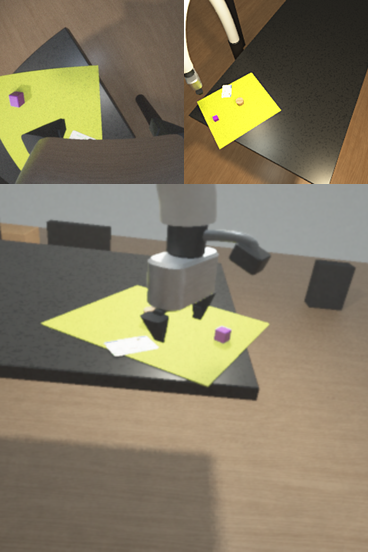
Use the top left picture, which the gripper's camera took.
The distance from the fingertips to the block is 18.1 cm.
